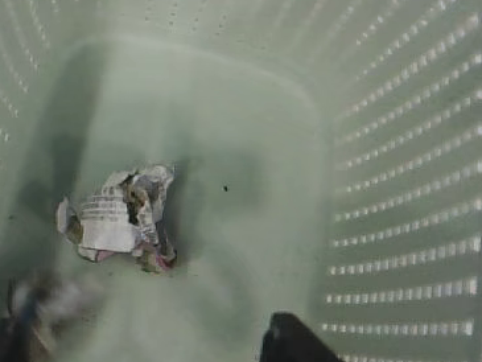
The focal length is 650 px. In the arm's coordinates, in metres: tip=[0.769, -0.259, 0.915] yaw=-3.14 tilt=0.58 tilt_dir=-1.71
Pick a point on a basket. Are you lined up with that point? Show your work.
Basket: at (301, 58)
Going straight down, the gripper lands at: (105, 316)
Gap right in the picture ≈ 0.079 m
Gap up in the picture ≈ 0.102 m
Picture right, in the arm's axes = (cos(yaw), sin(yaw)) = (cos(-3.14), sin(-3.14)) = (-1.000, -0.002)
Picture up, in the arm's axes = (-sin(yaw), cos(yaw)) = (0.002, -1.000)
Move = gap right · picture right + gap up · picture up = 0.079 · (-1.000, -0.002) + 0.102 · (0.002, -1.000) = (-0.079, -0.102) m
Target = tip + move = (0.769, -0.259) + (-0.079, -0.102) = (0.690, -0.361) m
Length of the move = √((-0.079)² + (-0.102)²) = 0.129 m
Lined up (within 0.02 m)? 0.129 ≥ 0.02, so no
